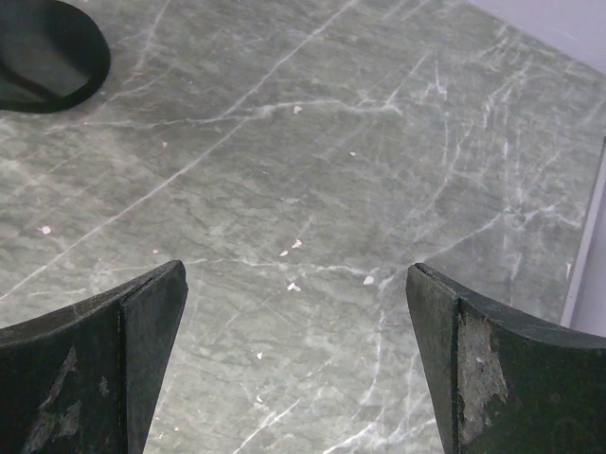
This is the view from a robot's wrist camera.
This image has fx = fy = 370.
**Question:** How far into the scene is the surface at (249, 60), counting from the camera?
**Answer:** roughly 0.407 m

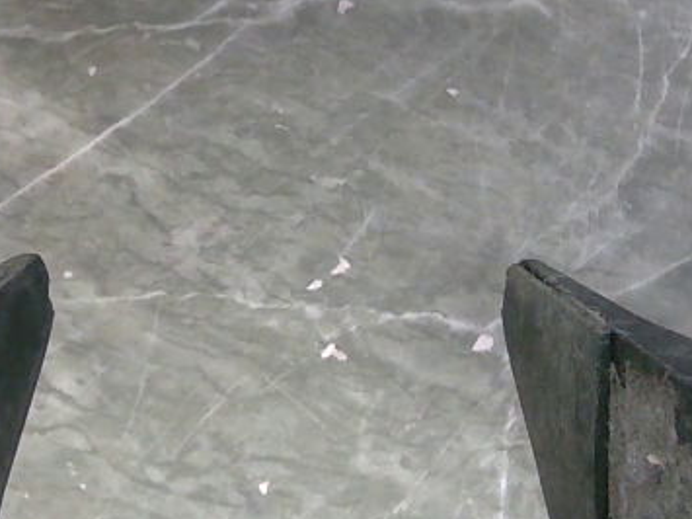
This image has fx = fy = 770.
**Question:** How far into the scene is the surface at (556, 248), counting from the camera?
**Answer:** roughly 0.397 m

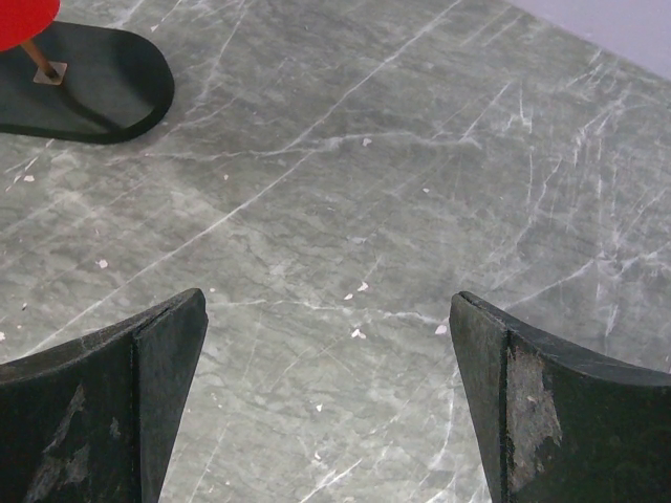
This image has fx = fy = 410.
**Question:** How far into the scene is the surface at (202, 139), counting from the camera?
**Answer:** roughly 0.398 m

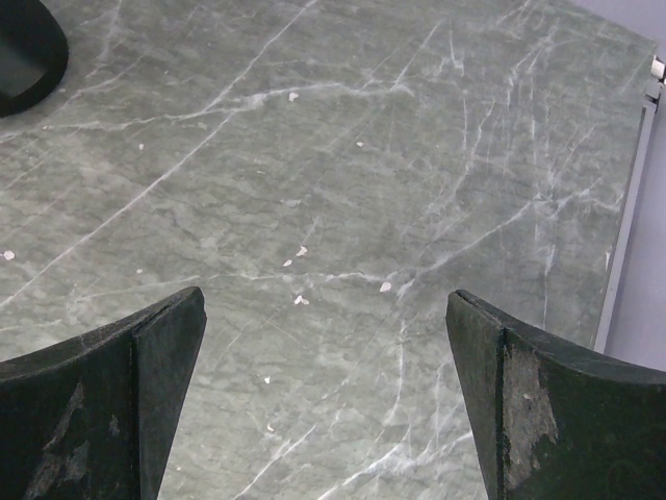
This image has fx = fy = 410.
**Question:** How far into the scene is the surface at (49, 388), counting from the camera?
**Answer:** roughly 0.067 m

